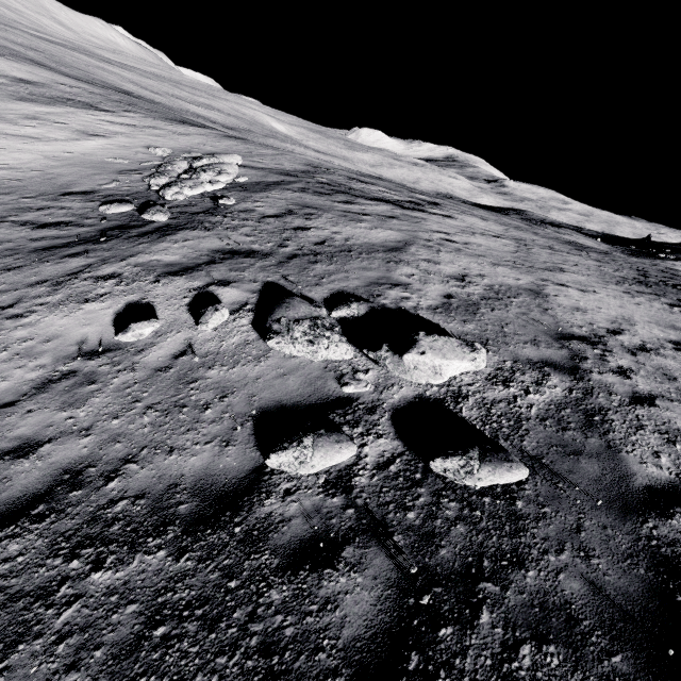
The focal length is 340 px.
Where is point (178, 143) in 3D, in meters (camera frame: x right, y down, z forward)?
(-9.31, -11.32, 19.53)

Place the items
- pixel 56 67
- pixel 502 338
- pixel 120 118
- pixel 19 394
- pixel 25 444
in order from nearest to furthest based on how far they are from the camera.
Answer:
pixel 25 444 < pixel 19 394 < pixel 502 338 < pixel 120 118 < pixel 56 67

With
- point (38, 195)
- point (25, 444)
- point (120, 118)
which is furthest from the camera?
point (120, 118)

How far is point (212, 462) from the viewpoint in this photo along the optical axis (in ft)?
14.3

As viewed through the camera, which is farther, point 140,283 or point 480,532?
point 140,283

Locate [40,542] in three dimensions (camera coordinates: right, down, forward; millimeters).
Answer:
(-3199, 2154, 3637)

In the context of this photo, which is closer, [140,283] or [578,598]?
[578,598]

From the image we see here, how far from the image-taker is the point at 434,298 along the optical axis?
26.3 ft

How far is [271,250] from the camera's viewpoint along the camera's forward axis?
941cm

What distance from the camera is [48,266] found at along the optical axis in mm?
8148

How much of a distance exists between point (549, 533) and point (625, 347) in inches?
243

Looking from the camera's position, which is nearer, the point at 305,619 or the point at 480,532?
the point at 305,619

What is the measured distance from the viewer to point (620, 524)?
12.4ft

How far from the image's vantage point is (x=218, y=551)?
3.52m

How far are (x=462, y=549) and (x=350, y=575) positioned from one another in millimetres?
1190

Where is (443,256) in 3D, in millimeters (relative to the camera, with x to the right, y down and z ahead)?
(3143, -2557, 10422)

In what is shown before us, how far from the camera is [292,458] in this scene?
425 centimetres

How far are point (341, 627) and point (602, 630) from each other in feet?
7.46

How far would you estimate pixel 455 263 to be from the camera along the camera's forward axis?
10219mm

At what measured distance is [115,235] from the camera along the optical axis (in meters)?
9.58

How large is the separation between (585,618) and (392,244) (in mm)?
9391

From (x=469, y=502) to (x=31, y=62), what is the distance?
65.0 m

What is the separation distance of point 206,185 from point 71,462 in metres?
10.6
